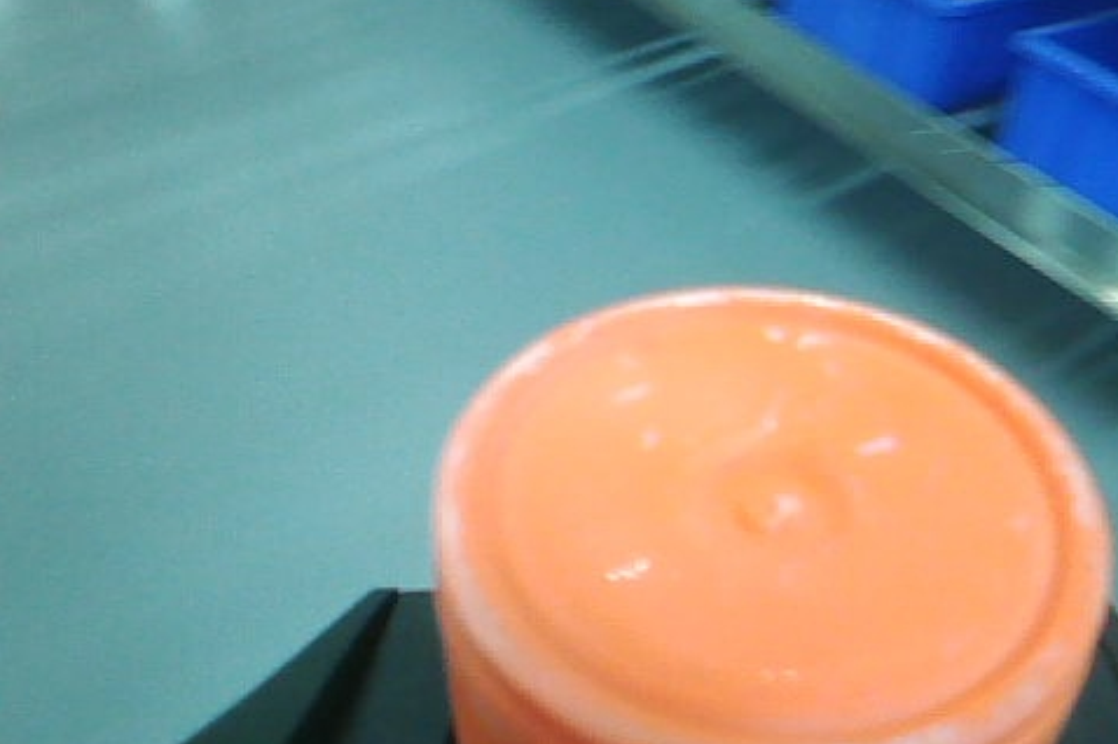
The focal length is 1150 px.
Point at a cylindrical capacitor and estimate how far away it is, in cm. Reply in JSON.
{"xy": [770, 520], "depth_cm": 9.0}
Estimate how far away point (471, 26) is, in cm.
234.2
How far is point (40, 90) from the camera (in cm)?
215.2
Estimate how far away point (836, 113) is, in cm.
168.8
